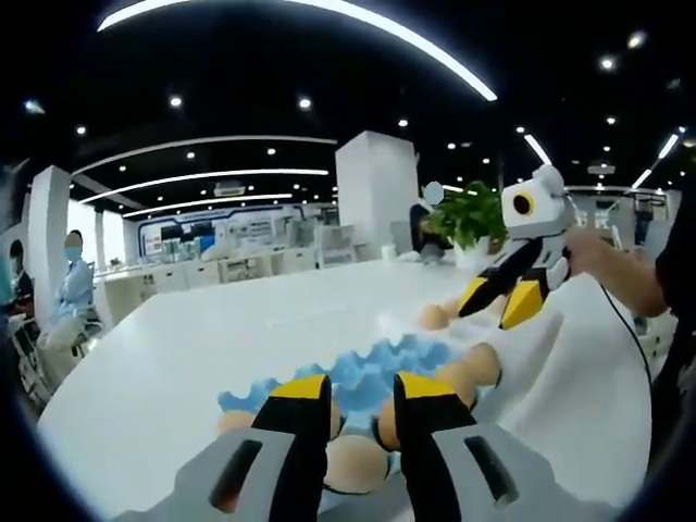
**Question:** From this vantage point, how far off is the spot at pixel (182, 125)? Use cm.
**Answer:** Maybe 222.1cm.

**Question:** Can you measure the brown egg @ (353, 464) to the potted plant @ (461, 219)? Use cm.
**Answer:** About 79.8cm, straight-line.

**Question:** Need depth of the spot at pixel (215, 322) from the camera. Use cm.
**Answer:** Roughly 43.8cm from the viewpoint.

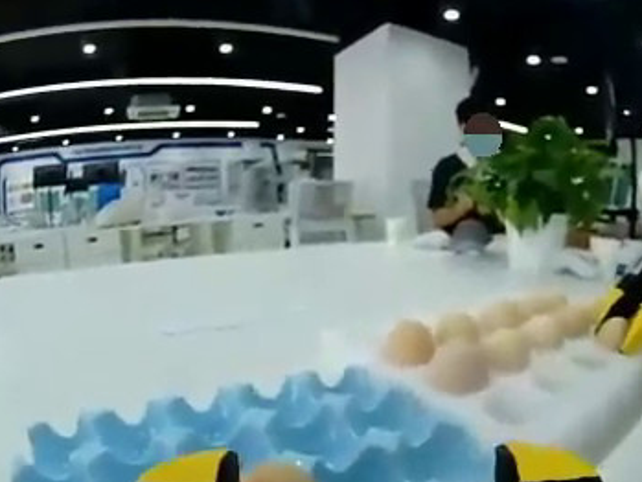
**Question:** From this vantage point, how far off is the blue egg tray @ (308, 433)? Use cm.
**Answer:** Maybe 19.6cm.

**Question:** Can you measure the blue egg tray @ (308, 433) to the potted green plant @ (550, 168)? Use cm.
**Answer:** About 69.9cm, straight-line.

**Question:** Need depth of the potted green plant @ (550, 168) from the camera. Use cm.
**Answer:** Roughly 66.1cm from the viewpoint.

